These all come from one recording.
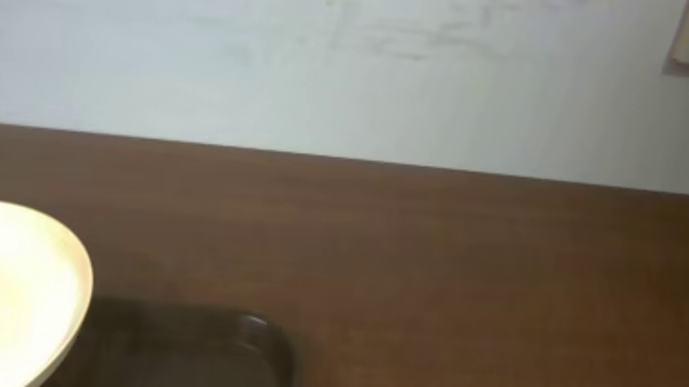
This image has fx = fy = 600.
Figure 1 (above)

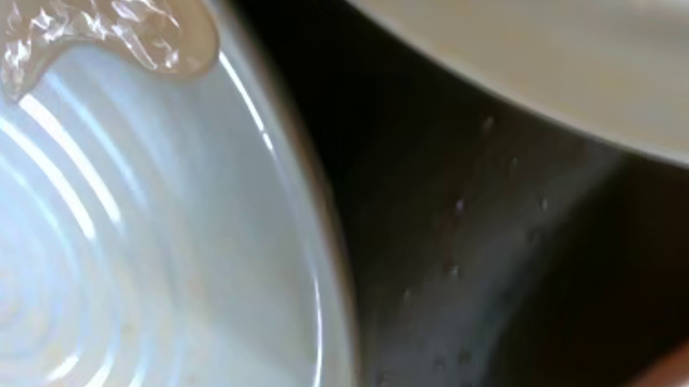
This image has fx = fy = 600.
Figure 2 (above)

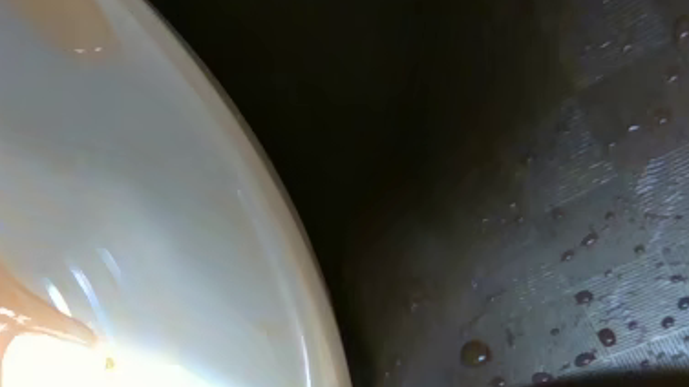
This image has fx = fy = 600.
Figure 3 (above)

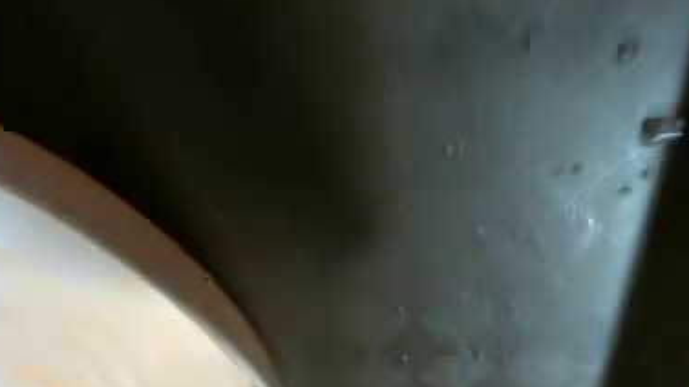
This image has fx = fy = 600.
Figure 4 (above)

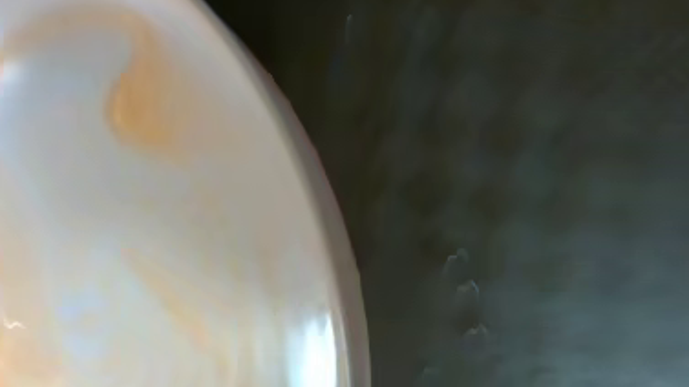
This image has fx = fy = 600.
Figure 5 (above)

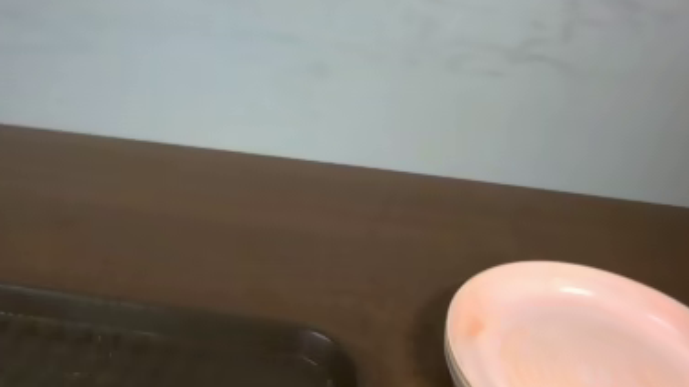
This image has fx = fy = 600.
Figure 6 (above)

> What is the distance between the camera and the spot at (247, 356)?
I'd say 35.7cm.
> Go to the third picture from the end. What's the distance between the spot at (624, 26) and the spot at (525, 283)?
I get 5.2cm.
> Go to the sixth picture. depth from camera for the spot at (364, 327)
Looks like 39.4cm.
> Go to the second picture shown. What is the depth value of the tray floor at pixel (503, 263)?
Roughly 9.8cm.
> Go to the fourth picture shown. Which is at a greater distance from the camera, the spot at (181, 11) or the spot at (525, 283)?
The spot at (525, 283) is further away.
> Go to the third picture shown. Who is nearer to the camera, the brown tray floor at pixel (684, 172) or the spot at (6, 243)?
Pretty sure it's the brown tray floor at pixel (684, 172).
